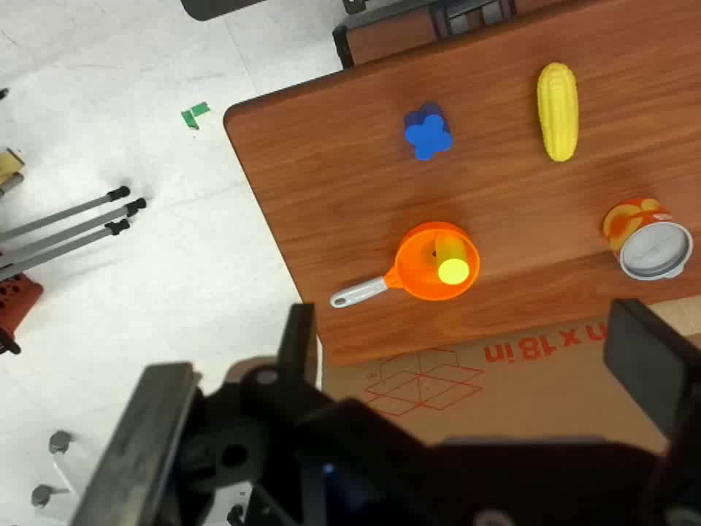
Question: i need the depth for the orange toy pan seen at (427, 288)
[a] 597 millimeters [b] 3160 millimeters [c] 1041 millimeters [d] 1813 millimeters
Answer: a

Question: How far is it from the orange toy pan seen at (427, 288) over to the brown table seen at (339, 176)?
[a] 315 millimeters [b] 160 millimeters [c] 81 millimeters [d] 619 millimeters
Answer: b

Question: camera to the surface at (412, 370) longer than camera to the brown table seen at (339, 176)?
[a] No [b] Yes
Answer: b

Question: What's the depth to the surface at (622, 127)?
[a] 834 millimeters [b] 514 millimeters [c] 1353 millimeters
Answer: b

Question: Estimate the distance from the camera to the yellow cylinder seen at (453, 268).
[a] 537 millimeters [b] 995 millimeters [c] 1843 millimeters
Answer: a

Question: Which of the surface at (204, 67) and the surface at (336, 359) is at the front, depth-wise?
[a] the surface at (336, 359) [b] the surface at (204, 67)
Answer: a

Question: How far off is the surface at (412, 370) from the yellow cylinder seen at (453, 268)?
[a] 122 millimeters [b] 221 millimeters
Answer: b

